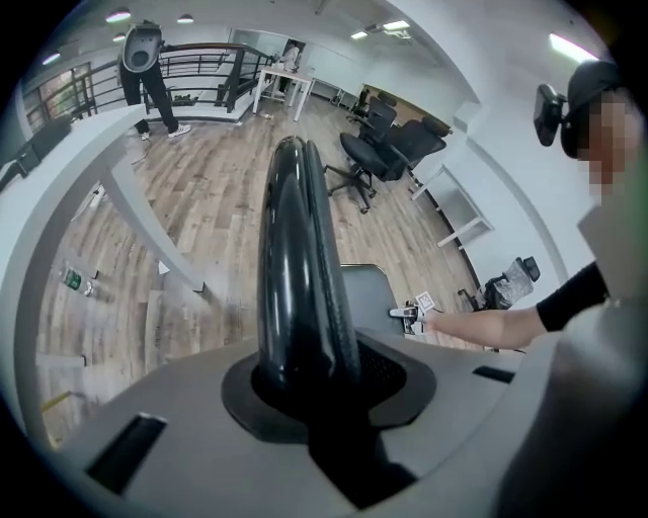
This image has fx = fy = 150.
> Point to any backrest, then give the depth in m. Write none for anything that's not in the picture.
x=415, y=143, 1.07 metres
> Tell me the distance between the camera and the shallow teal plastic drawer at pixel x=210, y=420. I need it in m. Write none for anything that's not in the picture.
none
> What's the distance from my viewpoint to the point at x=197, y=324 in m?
About 0.56 metres.
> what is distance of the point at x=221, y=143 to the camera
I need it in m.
That's 1.17 metres.
